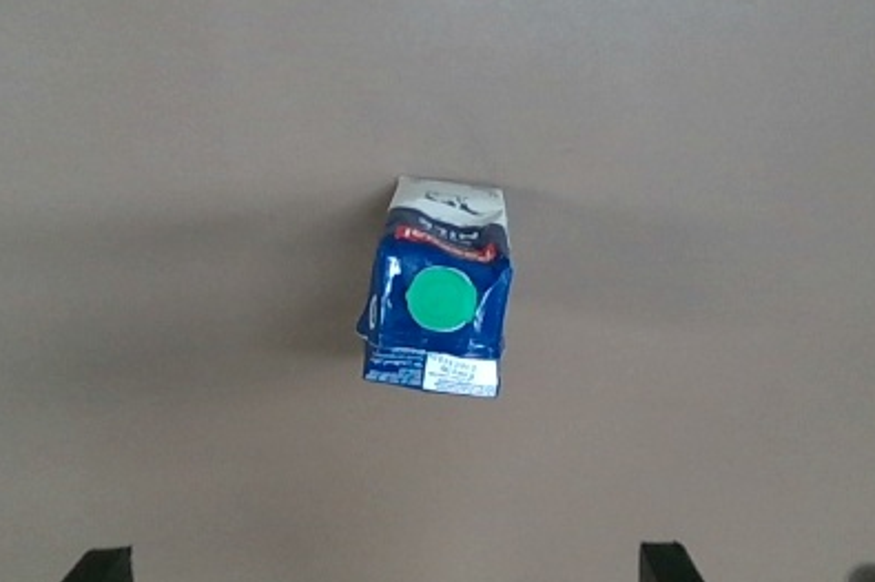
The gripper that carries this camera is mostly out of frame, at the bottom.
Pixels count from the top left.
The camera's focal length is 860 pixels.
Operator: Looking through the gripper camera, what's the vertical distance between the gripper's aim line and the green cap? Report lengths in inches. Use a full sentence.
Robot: The up/down move of the end effector in its own frame that lines it up with the green cap is 0.2in up.
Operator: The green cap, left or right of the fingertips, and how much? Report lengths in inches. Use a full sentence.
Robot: Taken left-right from the claw, the green cap is located 0.5in to the right.
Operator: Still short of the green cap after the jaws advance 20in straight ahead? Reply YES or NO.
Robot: NO
